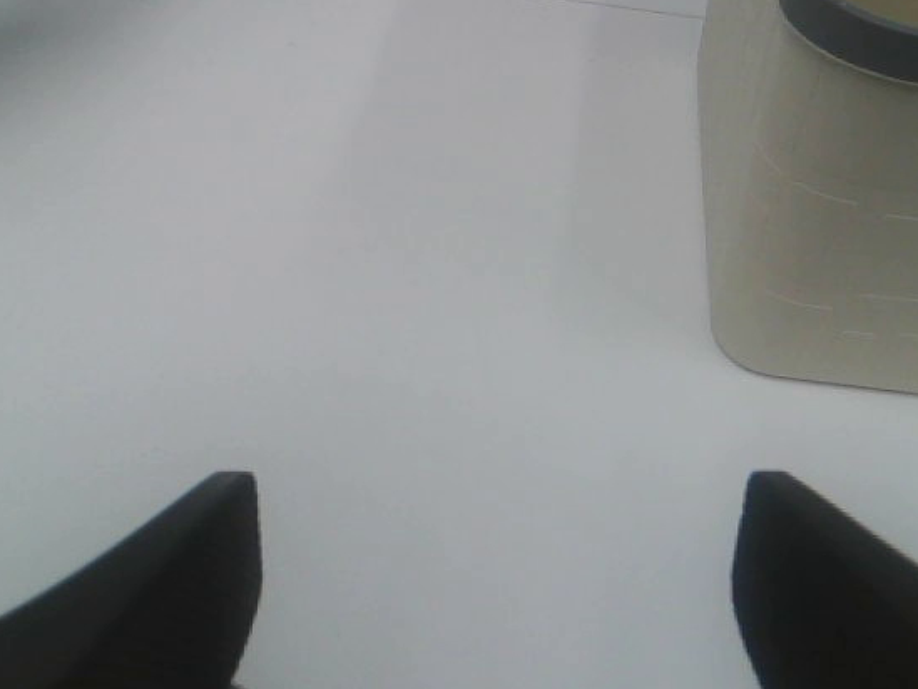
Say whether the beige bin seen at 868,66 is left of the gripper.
No.
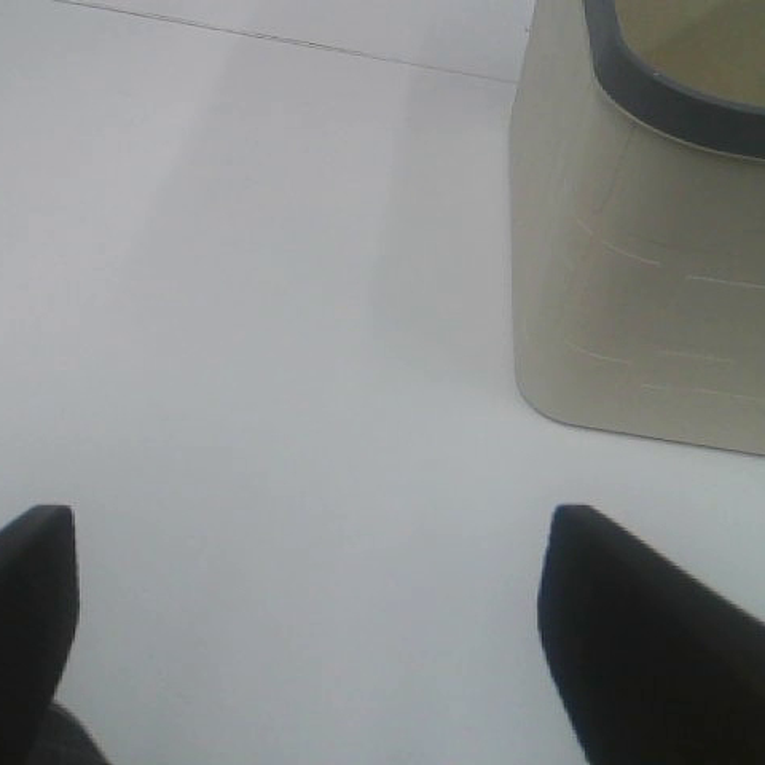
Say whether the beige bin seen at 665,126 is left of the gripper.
No.
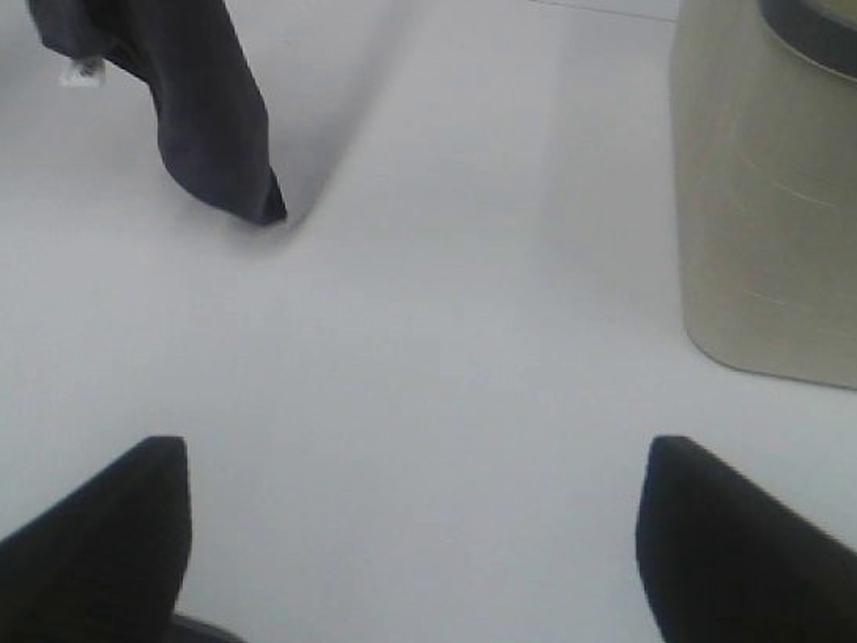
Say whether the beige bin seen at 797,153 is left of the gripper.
No.
